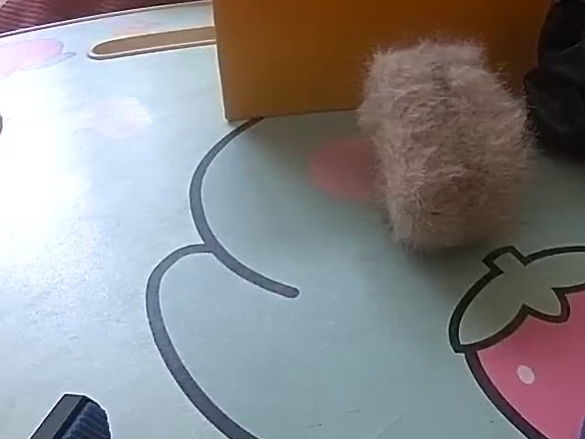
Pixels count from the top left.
Carrying the printed pink strawberry at x=553, y=334 to the furry toy means a horizontal move to the left in the frame.
In this shot, the vertical image direction of the furry toy with respect to the printed pink strawberry at x=553, y=334 is up.
